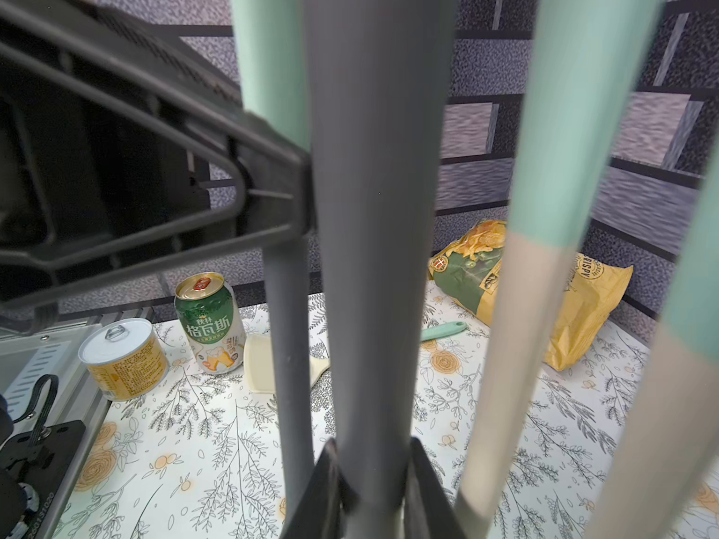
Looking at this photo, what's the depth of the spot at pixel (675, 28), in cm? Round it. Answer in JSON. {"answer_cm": 39}
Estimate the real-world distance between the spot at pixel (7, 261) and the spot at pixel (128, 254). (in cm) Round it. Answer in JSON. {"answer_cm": 2}
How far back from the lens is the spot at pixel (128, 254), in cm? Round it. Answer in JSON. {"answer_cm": 8}
